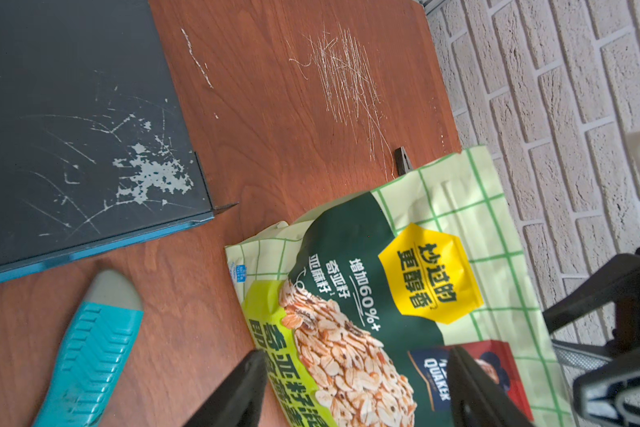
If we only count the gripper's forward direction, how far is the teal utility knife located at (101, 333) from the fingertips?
Something like 5cm.
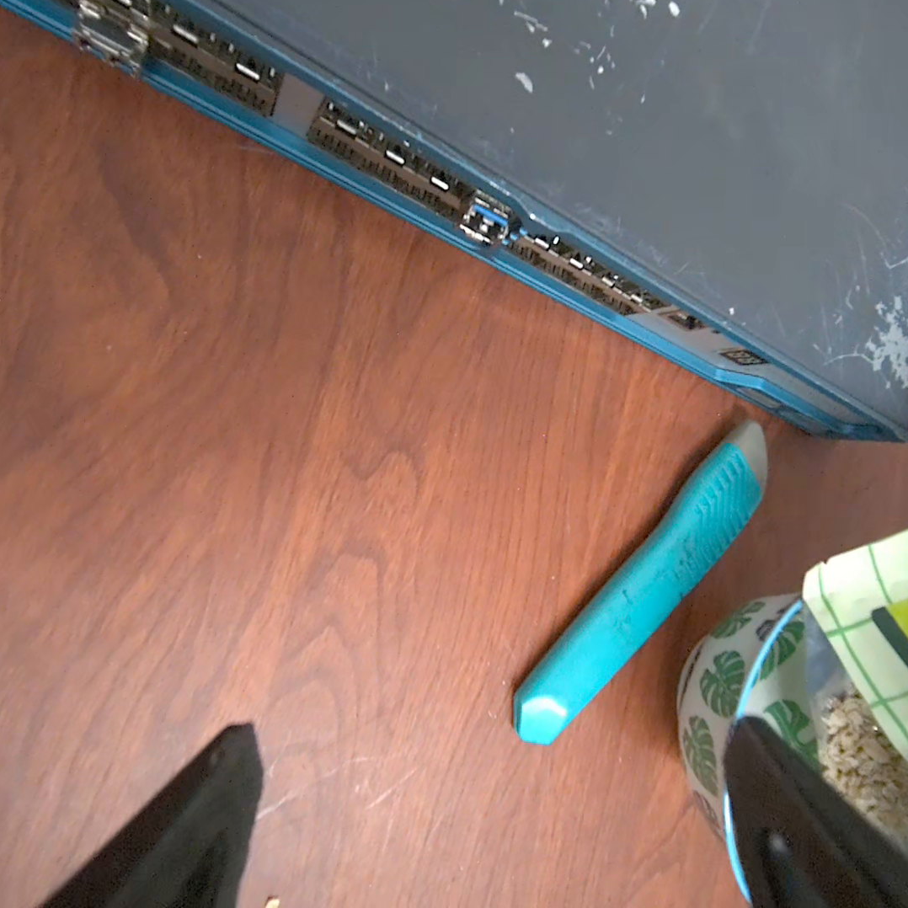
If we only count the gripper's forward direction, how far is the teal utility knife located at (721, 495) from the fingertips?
Something like 14cm.
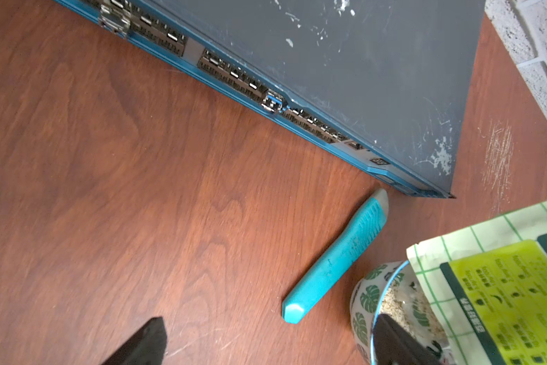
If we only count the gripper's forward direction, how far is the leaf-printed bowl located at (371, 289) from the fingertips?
Something like 9cm.
